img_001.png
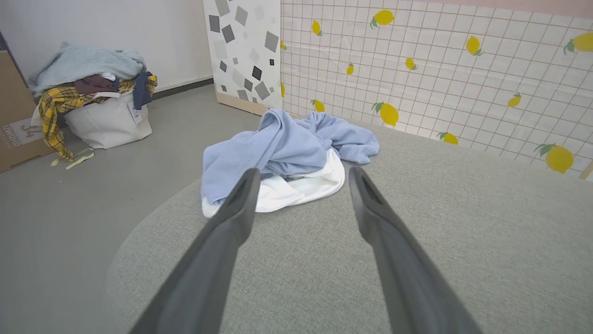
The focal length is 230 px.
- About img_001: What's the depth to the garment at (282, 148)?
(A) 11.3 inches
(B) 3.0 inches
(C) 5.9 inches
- A
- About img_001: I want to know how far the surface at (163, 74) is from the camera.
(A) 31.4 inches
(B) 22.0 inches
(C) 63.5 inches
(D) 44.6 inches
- C
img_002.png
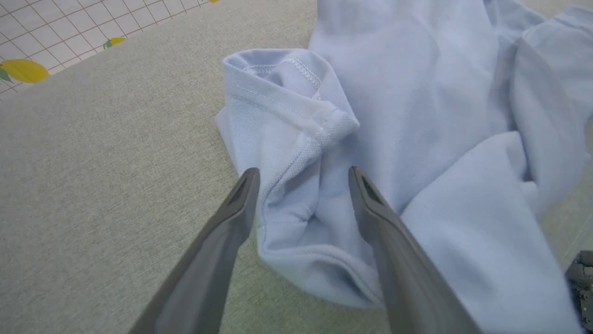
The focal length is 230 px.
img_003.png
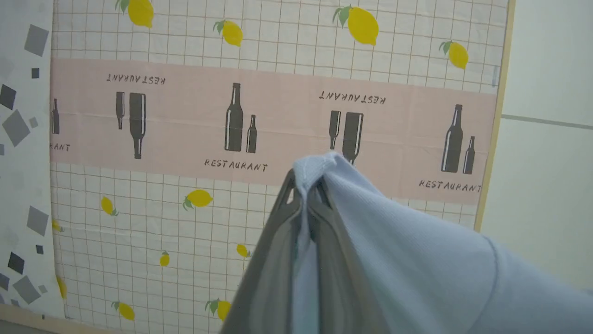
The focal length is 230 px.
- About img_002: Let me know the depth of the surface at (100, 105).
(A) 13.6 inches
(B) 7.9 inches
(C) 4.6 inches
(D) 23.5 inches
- B
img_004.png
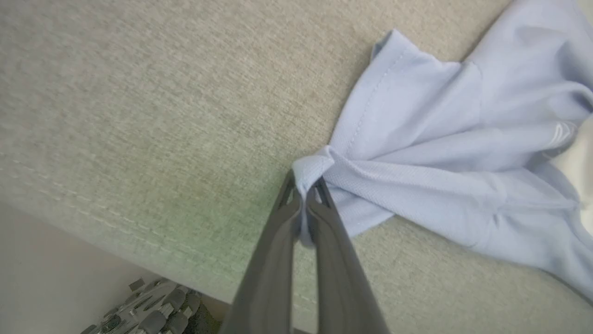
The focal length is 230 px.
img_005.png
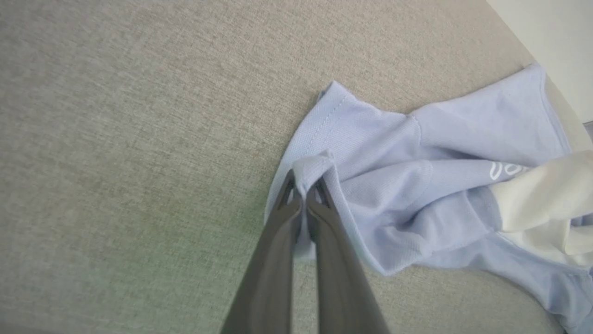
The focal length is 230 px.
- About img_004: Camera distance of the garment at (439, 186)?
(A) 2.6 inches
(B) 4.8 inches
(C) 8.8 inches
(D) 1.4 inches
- B
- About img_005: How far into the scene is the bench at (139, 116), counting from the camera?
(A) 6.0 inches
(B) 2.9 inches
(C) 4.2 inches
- C
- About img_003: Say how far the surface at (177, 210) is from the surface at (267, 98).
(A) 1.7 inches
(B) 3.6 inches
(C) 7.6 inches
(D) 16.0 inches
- D
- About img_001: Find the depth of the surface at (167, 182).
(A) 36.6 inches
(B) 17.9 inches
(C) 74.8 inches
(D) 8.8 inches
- A
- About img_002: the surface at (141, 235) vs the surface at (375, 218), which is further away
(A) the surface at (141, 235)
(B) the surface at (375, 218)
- A
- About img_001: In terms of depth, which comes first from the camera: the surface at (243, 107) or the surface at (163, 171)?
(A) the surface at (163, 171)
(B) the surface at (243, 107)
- A
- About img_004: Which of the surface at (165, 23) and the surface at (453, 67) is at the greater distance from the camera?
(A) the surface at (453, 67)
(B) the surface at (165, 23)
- A
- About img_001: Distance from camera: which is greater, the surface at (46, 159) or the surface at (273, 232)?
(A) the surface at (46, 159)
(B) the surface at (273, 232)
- A
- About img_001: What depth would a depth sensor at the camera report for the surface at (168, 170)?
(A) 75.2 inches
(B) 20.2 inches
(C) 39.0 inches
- C
